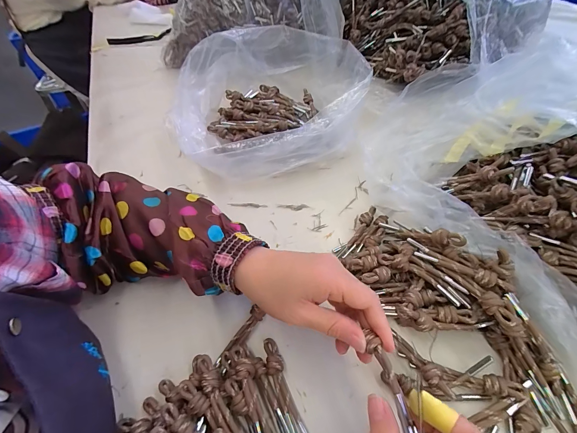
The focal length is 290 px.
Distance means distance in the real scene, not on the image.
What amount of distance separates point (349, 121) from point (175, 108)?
0.25 meters

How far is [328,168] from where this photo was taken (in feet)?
1.41

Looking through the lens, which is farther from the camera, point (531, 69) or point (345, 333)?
point (531, 69)

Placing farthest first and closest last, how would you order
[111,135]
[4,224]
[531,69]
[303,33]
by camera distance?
[111,135]
[303,33]
[531,69]
[4,224]

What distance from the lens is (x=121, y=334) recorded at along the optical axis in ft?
0.97

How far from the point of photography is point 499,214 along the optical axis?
1.001 feet

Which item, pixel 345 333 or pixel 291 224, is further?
pixel 291 224

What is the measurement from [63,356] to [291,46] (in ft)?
1.59

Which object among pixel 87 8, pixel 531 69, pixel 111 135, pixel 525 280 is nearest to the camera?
pixel 525 280

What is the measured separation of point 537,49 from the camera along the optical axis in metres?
0.30

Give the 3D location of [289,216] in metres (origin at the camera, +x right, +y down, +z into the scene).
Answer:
(0.001, 0.000, 0.380)

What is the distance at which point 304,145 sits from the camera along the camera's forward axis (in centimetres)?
39.0

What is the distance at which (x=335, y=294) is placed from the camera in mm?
219

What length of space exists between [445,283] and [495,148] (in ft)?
0.62

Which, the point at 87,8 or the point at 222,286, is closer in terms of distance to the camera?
the point at 222,286

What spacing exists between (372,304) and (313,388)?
0.10m

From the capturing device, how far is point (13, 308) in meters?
0.19

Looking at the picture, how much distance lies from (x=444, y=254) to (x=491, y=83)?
22.5 cm

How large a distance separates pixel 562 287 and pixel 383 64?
469mm

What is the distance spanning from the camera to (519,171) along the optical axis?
33.0cm

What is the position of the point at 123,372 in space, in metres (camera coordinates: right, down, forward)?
(-0.156, 0.147, 0.270)

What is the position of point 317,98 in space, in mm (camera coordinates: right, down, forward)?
(53, -212, 518)

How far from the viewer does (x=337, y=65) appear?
48.1 centimetres
